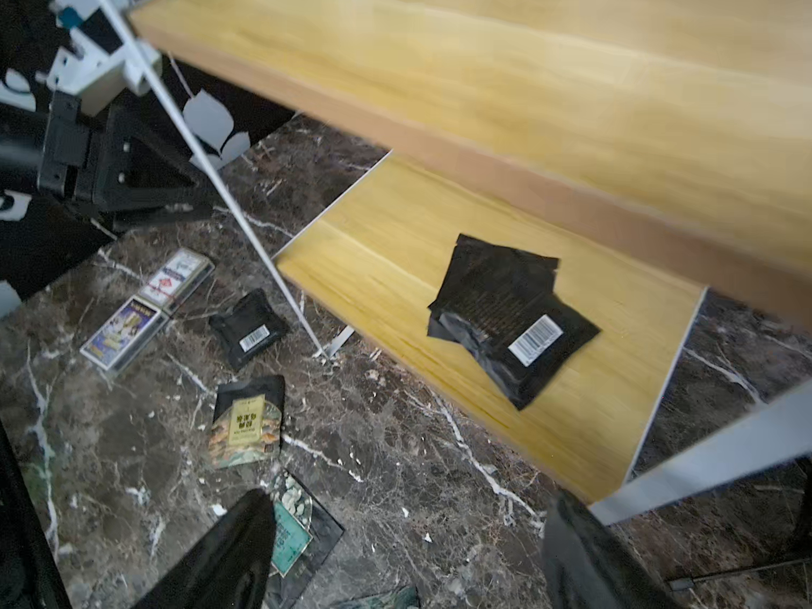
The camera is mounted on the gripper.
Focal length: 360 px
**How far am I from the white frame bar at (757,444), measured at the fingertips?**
~8.9 centimeters

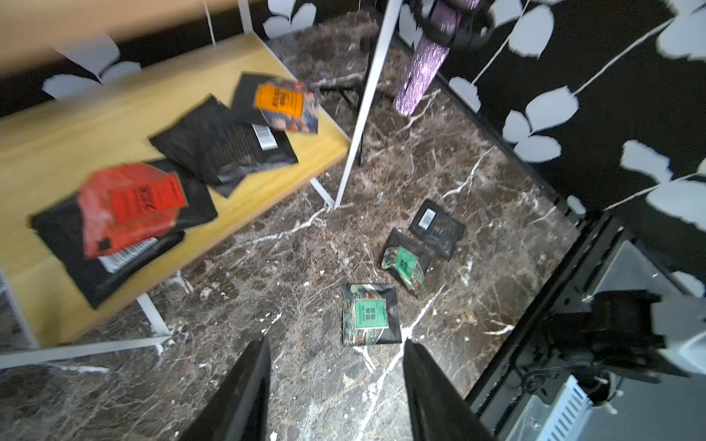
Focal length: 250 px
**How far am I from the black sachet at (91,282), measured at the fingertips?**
~20.7 centimeters

